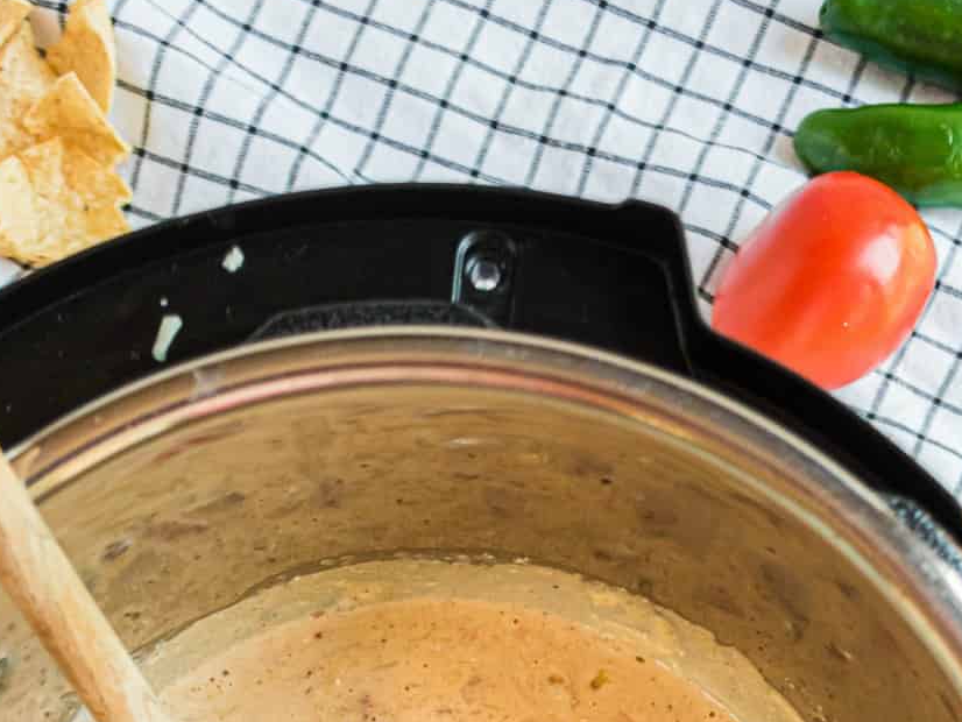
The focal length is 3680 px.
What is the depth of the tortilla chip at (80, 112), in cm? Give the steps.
Endpoints: (56, 78), (121, 158)
Physical size ~ 2.3 cm
Size in pixels = sqrt((121 - 56)**2 + (158 - 78)**2) = 103 px
Distance = focal length * physical size / size in pixels = 3680 * 2.3 / 103 = 82.2 cm
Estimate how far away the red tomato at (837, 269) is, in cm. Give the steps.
Endpoints: (880, 182), (781, 368)
Physical size ~ 4.7 cm
Size in pixels = sqrt((880 - 781)**2 + (368 - 182)**2) = 211 px
Distance = focal length * physical size / size in pixels = 3680 * 4.7 / 211 = 82.0 cm
